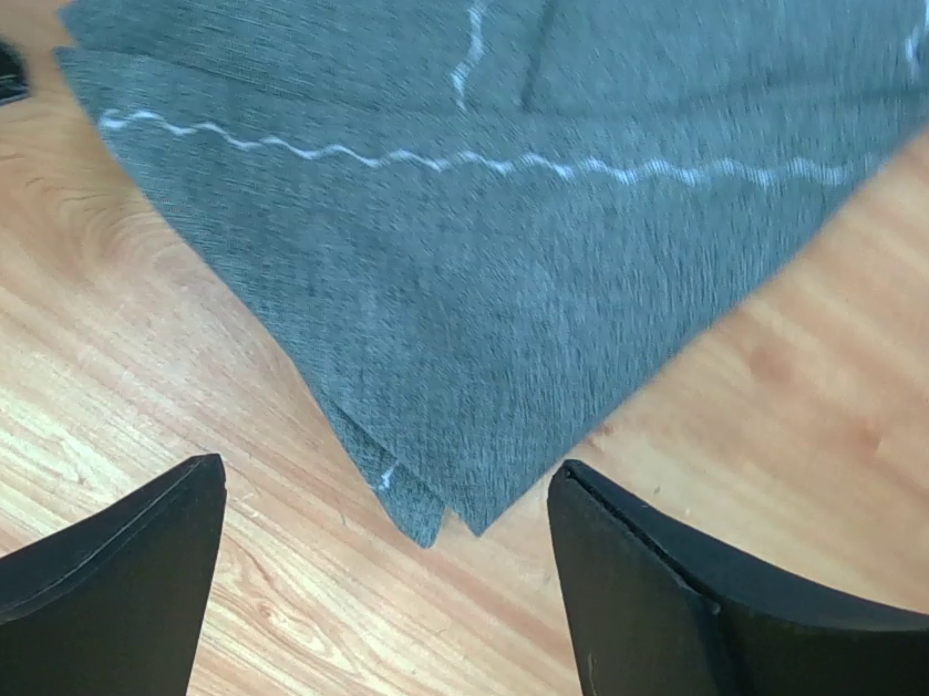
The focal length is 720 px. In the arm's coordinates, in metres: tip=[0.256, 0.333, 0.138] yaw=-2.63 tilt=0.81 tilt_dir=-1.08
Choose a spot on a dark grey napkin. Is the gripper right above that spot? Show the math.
Dark grey napkin: at (489, 186)
Going straight down, the gripper lands at: (380, 420)
Gap right in the picture ~ 0.041 m
Gap up in the picture ~ 0.086 m
Picture right, in the arm's axes = (cos(yaw), sin(yaw)) = (cos(-2.63), sin(-2.63)) = (-0.872, -0.490)
Picture up, in the arm's axes = (-sin(yaw), cos(yaw)) = (0.490, -0.872)
Move = gap right * picture right + gap up * picture up = 0.041 * (-0.872, -0.490) + 0.086 * (0.490, -0.872) = (0.006, -0.095) m
New position = tip + move = (0.256, 0.333) + (0.006, -0.095) = (0.262, 0.238) m
Distance to move = sqrt(0.006**2 + (-0.095)**2) = 0.095 m
Lined up (within 0.02 m)? 0.095 >= 0.02, so no
